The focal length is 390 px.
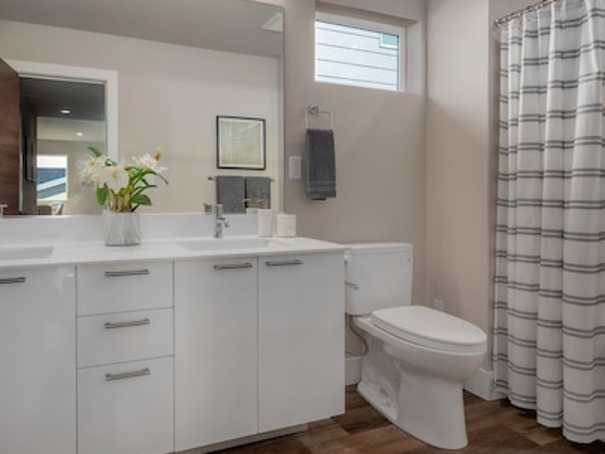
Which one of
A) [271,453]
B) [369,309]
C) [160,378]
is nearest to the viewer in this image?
[160,378]

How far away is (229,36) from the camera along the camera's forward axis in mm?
1980

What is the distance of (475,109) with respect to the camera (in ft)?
7.66

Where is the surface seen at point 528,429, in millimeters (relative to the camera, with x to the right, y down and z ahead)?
(1026, 934, 2123)

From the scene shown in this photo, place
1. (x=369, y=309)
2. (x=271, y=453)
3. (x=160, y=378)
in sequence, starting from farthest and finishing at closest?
(x=369, y=309)
(x=271, y=453)
(x=160, y=378)

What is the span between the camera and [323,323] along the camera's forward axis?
182cm

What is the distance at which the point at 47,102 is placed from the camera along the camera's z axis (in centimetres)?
160

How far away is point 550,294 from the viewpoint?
2.08m

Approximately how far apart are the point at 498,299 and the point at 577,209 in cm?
63

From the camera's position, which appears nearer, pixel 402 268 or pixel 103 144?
pixel 103 144

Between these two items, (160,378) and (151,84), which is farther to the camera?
(151,84)

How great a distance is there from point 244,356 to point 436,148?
1763mm

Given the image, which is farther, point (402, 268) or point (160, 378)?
point (402, 268)

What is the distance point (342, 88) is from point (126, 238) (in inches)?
58.7

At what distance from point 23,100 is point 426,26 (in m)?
2.40

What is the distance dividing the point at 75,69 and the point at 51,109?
0.22 meters

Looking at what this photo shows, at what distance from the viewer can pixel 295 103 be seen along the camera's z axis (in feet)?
7.12

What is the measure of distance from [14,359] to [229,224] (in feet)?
3.66

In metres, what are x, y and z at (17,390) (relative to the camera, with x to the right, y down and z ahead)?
(-0.95, 0.54, 1.23)

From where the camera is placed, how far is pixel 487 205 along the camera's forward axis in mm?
2318

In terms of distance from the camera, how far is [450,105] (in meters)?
2.48

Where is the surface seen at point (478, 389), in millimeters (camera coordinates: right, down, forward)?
(934, 874, 2422)

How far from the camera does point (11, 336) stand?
1200 millimetres
